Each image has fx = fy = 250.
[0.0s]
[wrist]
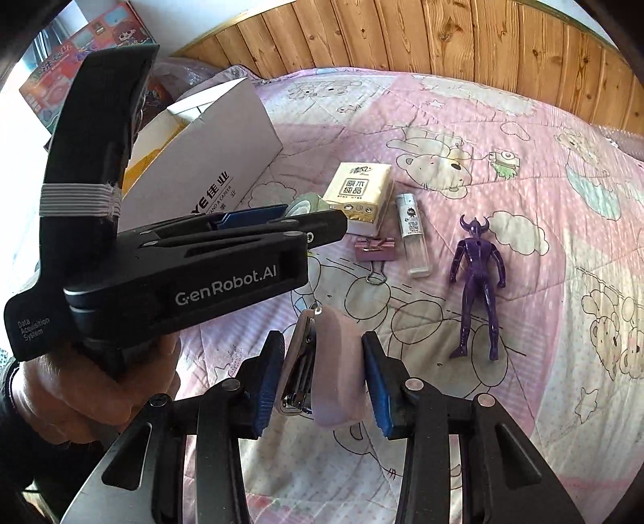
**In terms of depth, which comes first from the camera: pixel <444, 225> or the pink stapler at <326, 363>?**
The pink stapler at <326, 363>.

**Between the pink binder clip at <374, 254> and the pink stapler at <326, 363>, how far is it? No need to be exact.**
0.11 meters.

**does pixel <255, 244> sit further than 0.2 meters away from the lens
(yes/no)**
No.

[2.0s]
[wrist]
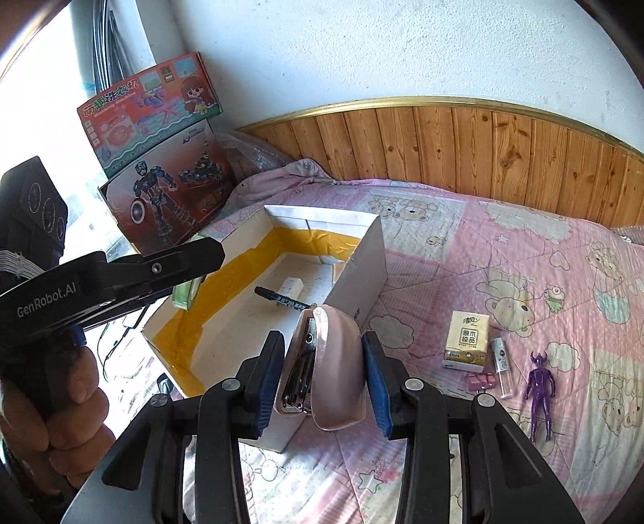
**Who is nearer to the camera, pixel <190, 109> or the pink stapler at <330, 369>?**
The pink stapler at <330, 369>.

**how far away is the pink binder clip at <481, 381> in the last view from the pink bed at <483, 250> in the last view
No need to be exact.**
0.24 meters.

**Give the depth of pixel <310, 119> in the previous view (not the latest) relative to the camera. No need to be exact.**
0.34 meters.

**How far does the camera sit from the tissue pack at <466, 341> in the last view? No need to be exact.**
0.25 meters.

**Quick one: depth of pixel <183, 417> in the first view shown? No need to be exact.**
0.06 meters.

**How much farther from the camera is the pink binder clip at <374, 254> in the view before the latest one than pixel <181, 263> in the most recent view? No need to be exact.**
0.09 meters.

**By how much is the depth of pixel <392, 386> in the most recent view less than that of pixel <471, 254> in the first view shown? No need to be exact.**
0.09 meters.

